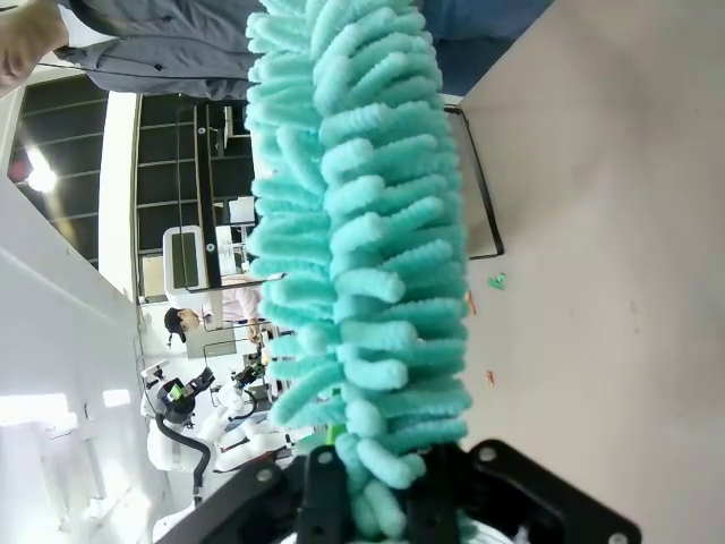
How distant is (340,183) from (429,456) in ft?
0.24

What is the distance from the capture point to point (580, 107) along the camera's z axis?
1.094ft

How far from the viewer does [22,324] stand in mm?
1966

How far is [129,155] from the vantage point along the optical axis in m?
4.96

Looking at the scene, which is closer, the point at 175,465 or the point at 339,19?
the point at 339,19

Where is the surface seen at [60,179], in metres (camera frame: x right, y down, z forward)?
(-4.229, -1.406, 4.465)

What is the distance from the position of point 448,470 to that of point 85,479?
3.53m

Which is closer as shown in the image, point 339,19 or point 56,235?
point 339,19

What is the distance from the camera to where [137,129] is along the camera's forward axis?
506.5 cm

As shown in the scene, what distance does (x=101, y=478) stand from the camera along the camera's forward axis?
8.912 feet

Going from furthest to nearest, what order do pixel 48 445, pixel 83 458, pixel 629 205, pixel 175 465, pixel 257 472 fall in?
pixel 83 458 → pixel 48 445 → pixel 175 465 → pixel 629 205 → pixel 257 472

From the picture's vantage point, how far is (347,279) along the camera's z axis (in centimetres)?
10.2

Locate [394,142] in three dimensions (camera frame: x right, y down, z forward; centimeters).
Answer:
(0.8, -3.6, 10.4)

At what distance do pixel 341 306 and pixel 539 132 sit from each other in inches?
15.23

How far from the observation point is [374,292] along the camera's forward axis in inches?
3.89

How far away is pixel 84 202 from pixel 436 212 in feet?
19.77

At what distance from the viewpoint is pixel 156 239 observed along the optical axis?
5.16 m

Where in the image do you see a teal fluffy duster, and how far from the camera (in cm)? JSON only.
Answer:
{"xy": [352, 227], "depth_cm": 10.1}
